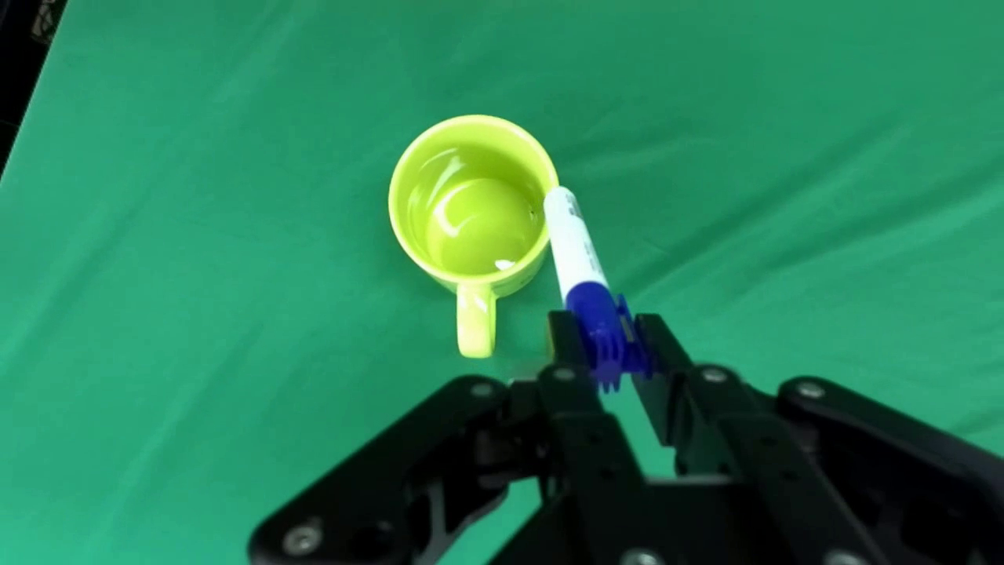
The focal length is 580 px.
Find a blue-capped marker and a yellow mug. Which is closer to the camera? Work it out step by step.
Blue-capped marker: at (601, 315), depth ~ 16.6 cm
Yellow mug: at (475, 175), depth ~ 36.7 cm
Comparison: 16.6 < 36.7
Closer: blue-capped marker
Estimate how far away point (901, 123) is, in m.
0.380
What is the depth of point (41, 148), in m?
0.399
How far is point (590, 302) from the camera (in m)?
0.172
